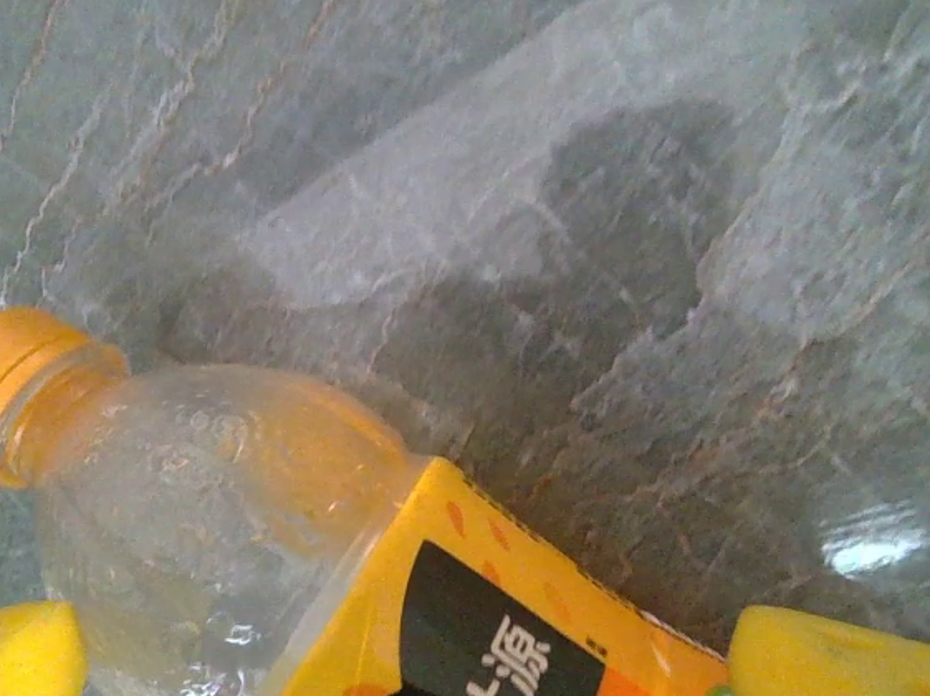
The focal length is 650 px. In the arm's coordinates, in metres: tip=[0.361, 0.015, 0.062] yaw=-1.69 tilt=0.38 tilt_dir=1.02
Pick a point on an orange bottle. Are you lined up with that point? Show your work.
Orange bottle: pixel (368, 629)
Where the gripper would land: (409, 634)
Error right in the picture: about -0.003 m
Error up in the picture: about 0.007 m
Picture right, in the arm's axes = (cos(yaw), sin(yaw)) = (cos(-1.69), sin(-1.69)) = (-0.119, -0.993)
Picture up, in the arm's axes = (-sin(yaw), cos(yaw)) = (0.993, -0.119)
Move = error right * picture right + error up * picture up = -0.003 * (-0.119, -0.993) + 0.007 * (0.993, -0.119) = (0.007, 0.002) m
Goal = tip + move = (0.361, 0.015) + (0.007, 0.002) = (0.368, 0.017) m
Distance to move = sqrt(0.007^2 + 0.002^2) = 0.007 m
Lined up (within 0.02 m)? 0.007 < 0.02, so yes
